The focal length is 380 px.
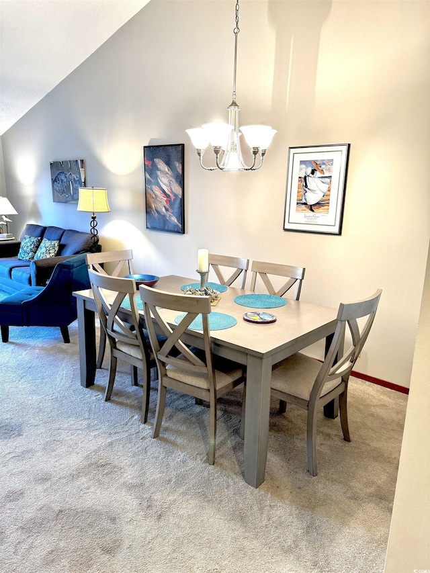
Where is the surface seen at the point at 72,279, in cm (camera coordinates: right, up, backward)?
(-133, 7, -356)

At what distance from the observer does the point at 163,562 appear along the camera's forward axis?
1519 millimetres

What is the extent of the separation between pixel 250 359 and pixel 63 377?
187 centimetres

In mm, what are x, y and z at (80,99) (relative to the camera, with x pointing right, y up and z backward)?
(-1776, 2463, -5020)

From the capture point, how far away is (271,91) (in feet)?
10.6

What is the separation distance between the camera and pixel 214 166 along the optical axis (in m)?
3.77

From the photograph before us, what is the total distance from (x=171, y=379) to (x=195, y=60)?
10.3 feet

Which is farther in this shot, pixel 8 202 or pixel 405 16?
pixel 8 202

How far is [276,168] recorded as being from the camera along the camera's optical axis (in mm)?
3307

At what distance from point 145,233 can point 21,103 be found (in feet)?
10.3

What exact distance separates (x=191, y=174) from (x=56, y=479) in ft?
9.84

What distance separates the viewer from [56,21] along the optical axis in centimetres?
409

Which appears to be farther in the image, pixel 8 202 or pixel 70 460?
pixel 8 202

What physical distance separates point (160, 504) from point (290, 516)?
60cm

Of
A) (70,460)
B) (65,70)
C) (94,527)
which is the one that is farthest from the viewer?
(65,70)

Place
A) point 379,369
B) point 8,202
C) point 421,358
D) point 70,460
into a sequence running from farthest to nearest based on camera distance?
point 8,202 > point 379,369 > point 70,460 > point 421,358

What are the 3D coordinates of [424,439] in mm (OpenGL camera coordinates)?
(371, -271, -673)

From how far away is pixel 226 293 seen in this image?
2822mm

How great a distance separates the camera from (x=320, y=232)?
10.3ft

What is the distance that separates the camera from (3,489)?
1881 millimetres

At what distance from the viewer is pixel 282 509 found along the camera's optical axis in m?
1.78

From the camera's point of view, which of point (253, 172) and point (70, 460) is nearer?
point (70, 460)

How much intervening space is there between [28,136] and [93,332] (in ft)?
15.4
